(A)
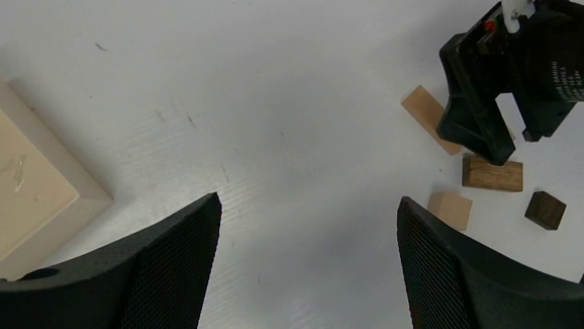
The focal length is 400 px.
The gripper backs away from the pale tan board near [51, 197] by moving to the right.
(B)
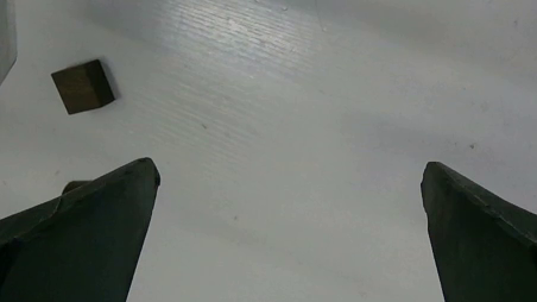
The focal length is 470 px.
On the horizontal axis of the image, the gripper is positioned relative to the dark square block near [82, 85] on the right.
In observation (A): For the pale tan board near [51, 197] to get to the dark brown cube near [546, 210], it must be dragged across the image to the right.
